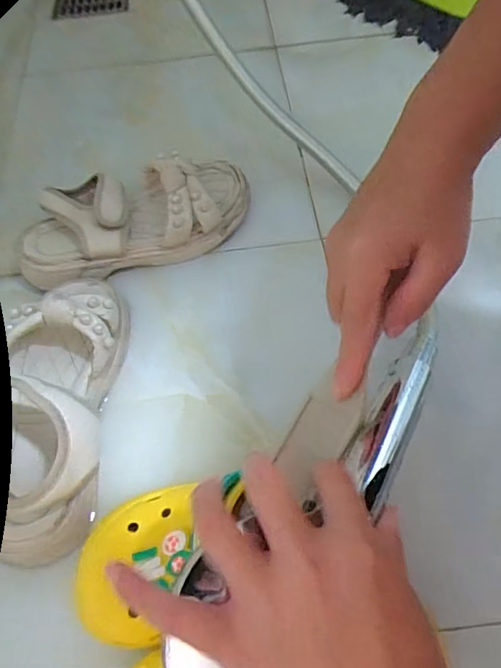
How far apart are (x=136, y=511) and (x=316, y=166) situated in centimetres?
33.5

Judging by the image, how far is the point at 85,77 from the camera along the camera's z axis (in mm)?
557

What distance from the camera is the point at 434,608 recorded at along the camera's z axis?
0.978ft

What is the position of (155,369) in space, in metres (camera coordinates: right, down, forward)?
(-0.073, 0.027, 0.388)

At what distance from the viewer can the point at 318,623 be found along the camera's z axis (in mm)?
181

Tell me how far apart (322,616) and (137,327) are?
0.275 meters

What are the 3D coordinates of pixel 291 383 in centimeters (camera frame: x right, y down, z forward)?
(3.2, 3.8, 38.4)

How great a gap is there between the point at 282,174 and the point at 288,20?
24.4cm

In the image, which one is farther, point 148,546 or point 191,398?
point 191,398

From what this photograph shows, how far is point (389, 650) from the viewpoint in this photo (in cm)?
17.4

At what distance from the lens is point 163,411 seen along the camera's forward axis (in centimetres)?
37.0

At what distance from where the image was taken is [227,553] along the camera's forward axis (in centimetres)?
20.8

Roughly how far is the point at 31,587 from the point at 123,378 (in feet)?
0.483

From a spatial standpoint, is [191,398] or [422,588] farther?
[191,398]

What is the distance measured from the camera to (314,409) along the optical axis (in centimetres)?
29.9

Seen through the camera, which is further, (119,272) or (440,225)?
(119,272)

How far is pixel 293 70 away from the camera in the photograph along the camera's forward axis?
584 millimetres

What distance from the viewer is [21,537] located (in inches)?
12.00

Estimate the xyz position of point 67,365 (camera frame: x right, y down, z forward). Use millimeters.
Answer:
(-136, 23, 375)

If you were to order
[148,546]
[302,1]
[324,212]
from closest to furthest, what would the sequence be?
1. [148,546]
2. [324,212]
3. [302,1]

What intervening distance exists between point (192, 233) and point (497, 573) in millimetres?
331

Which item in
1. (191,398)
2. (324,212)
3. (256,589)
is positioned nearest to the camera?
(256,589)

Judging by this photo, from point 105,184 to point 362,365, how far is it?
0.280m
